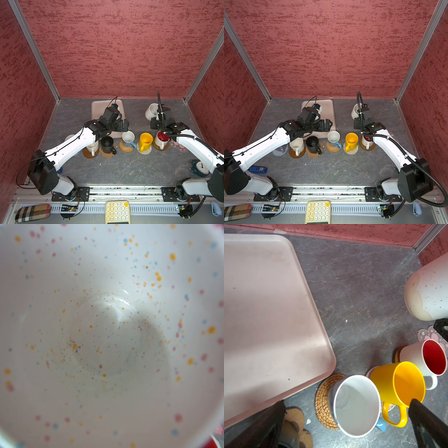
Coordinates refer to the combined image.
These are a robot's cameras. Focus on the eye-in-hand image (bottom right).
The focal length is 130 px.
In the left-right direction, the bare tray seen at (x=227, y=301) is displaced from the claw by 9.9 inches to the left.
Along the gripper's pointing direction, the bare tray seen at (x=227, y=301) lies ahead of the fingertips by 8.3 inches.
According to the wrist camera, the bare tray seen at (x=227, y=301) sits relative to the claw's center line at 1.0 inches up.
